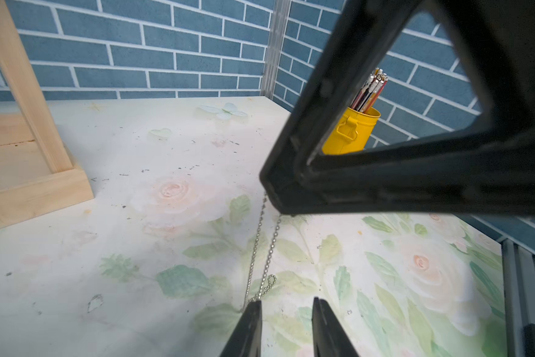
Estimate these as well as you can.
Question: How far ahead of the fingertips, in the direction they point, is the yellow cup? [m] Round it.
Answer: About 0.34 metres

Question: Tell me the sideways offset of the yellow cup relative to the end effector. [m] Round it.
Answer: Right: 0.13 metres

